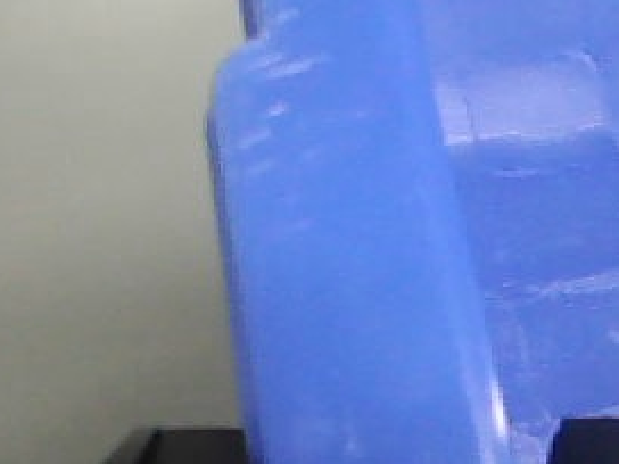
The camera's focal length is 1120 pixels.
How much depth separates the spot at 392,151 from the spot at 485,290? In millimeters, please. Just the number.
184

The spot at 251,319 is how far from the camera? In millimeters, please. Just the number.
88

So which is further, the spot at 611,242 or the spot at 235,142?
spot at 611,242

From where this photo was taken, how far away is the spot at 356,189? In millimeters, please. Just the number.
90

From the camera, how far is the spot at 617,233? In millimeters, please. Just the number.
275

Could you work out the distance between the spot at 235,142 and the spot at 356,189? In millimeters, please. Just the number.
11

